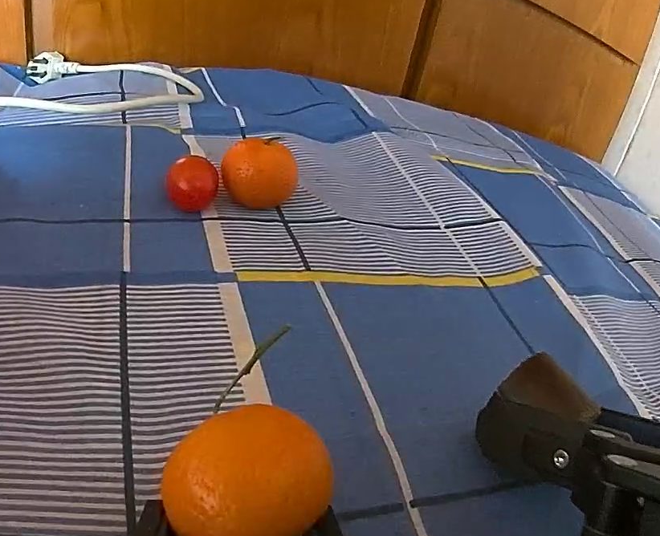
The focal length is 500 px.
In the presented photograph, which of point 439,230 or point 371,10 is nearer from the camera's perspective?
point 439,230

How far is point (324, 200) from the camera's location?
0.869 feet

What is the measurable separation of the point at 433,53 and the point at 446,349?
1.391 feet

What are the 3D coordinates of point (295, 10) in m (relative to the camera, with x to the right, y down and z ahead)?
(-0.020, -0.254, 0.434)

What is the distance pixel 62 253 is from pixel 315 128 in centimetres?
21.4

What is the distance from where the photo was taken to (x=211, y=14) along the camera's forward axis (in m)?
0.410

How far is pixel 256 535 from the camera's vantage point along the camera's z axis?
87mm

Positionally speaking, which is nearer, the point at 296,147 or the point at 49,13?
the point at 296,147

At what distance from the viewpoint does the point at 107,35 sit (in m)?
0.385

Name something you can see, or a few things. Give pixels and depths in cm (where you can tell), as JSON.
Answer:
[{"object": "small red tomato", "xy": [193, 183], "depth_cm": 22.2}, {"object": "blue checked cloth", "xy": [442, 327], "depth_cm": 20.1}, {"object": "white cable", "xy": [48, 103]}, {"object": "orange", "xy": [246, 484], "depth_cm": 8.9}]

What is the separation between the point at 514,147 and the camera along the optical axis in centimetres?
47.2

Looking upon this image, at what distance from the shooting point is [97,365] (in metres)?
0.139

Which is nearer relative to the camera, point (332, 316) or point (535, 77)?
point (332, 316)

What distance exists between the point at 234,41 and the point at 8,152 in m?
0.270

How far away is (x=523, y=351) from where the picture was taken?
0.667 ft

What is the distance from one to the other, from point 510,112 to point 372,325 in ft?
1.657

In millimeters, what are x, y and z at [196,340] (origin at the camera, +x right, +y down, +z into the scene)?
(-45, 24, 160)

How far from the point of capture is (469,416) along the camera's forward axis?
163 millimetres
